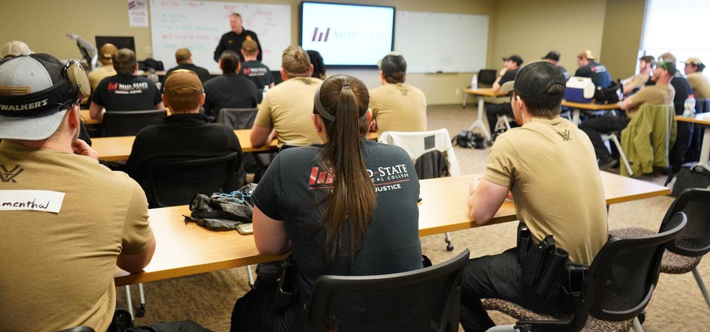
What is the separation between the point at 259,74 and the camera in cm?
538

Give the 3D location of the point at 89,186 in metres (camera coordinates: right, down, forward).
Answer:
(-0.58, 0.04, 1.13)

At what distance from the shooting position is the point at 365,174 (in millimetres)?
1394

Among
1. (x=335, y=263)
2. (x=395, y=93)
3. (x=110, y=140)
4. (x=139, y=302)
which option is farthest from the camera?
(x=395, y=93)

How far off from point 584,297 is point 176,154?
5.96 ft

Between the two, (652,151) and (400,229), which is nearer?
(400,229)

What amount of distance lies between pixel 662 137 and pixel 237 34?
17.4 feet

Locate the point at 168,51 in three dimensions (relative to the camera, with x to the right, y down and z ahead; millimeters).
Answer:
(-2971, -1838, 8234)

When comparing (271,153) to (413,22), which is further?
(413,22)

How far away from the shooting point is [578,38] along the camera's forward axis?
961 cm

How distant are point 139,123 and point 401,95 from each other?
72.3 inches

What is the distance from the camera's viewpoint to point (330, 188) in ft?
4.52

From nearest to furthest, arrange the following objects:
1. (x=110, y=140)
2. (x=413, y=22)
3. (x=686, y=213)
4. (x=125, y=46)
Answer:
(x=686, y=213)
(x=110, y=140)
(x=125, y=46)
(x=413, y=22)

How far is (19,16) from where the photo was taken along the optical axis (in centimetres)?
732

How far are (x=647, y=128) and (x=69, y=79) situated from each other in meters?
5.33

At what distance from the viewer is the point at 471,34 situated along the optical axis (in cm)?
1113

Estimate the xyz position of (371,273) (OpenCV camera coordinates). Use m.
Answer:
(0.05, 0.29, 1.40)

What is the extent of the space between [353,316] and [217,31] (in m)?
8.06

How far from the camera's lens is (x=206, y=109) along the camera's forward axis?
14.9 ft

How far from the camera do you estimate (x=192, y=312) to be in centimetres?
257

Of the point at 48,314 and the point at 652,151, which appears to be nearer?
the point at 48,314

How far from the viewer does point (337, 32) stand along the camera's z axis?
9.59 m

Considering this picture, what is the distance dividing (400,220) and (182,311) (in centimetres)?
162
